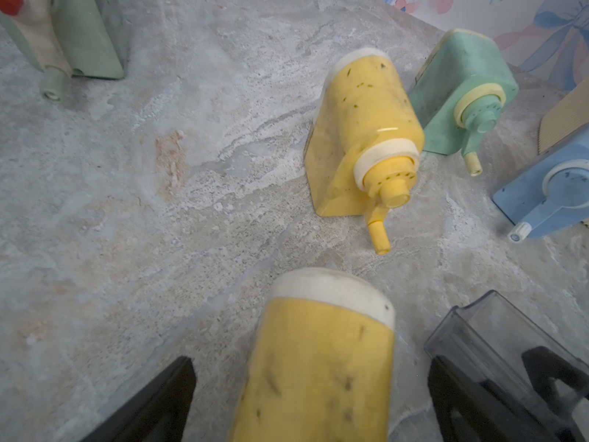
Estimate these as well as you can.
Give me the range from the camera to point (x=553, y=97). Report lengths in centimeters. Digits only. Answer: 36.9
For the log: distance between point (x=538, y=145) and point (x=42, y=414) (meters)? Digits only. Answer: 0.487
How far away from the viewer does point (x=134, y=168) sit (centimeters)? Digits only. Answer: 17.4
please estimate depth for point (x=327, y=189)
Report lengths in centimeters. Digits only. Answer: 15.7
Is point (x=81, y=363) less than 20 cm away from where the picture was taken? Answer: Yep
